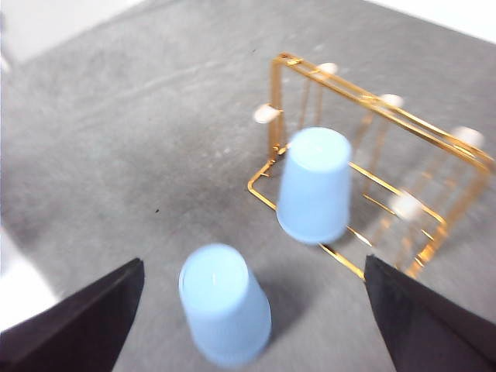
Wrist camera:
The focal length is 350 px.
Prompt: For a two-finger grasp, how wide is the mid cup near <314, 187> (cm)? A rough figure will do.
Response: About 7 centimeters, judging by the image.

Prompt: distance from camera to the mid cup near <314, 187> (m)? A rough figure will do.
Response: Somewhere near 0.32 meters.

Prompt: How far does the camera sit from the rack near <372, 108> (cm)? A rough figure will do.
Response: Somewhere near 32 centimeters.

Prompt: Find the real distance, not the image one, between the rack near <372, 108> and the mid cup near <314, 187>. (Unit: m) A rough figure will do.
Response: About 0.09 meters.

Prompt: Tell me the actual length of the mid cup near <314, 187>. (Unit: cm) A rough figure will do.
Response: It's 13 centimeters long.

